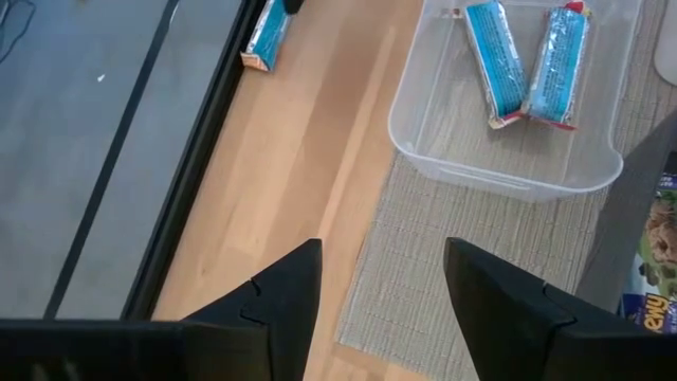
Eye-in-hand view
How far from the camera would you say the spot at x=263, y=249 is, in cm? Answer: 33.2
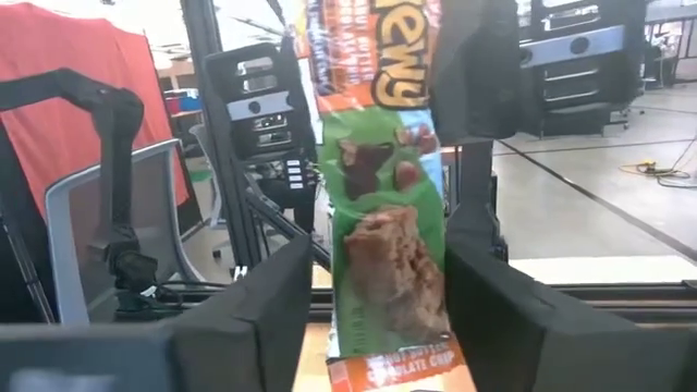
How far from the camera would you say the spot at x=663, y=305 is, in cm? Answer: 51.8
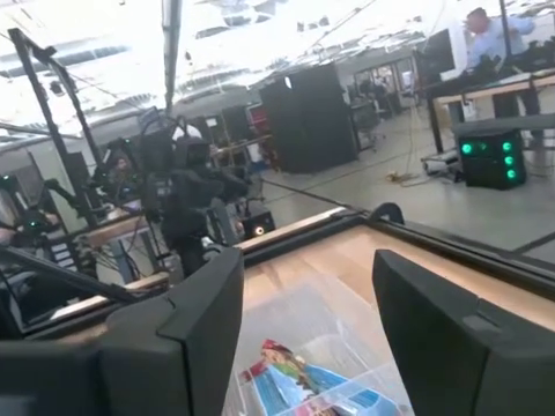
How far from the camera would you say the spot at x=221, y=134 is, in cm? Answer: 501.8
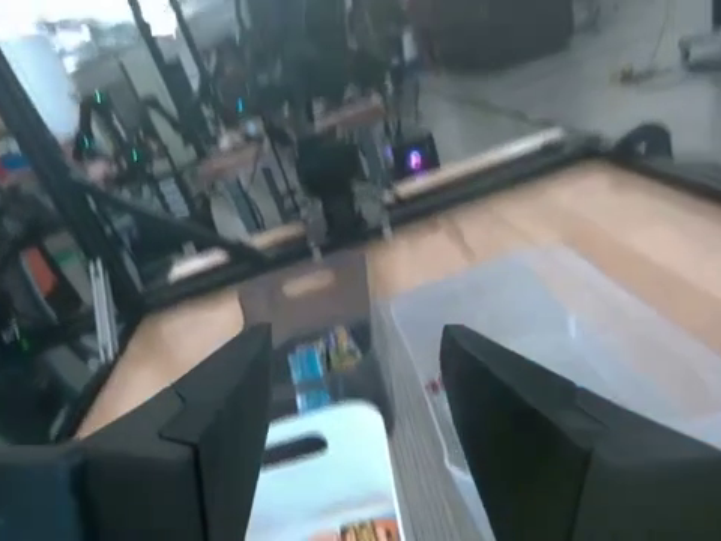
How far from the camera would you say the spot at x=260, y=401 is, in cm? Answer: 8.6
